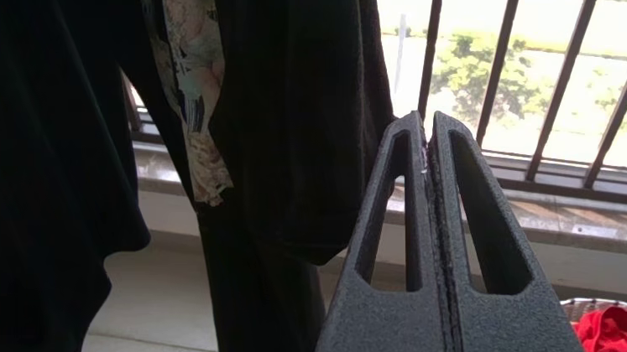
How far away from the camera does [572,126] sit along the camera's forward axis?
42.70 inches

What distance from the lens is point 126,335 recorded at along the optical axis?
1.322 meters

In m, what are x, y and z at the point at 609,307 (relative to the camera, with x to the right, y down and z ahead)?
(0.498, 0.223, 0.876)

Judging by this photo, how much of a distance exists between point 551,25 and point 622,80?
19.2 centimetres

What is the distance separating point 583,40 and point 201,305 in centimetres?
102.9

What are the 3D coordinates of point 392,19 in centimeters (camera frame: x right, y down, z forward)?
(14.4, -29.0, 98.6)

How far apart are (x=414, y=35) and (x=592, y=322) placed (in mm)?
591

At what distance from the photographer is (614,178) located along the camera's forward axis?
114.6 centimetres

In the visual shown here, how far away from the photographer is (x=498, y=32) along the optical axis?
0.936 m

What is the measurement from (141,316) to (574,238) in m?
1.009

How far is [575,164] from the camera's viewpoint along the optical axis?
1161 millimetres

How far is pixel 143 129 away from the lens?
1277mm

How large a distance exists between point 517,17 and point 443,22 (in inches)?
5.21

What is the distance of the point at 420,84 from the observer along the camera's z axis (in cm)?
105.1

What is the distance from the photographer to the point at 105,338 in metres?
1.319

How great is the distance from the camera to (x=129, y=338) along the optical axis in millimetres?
1319

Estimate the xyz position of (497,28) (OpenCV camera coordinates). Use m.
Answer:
(0.330, -0.269, 0.945)
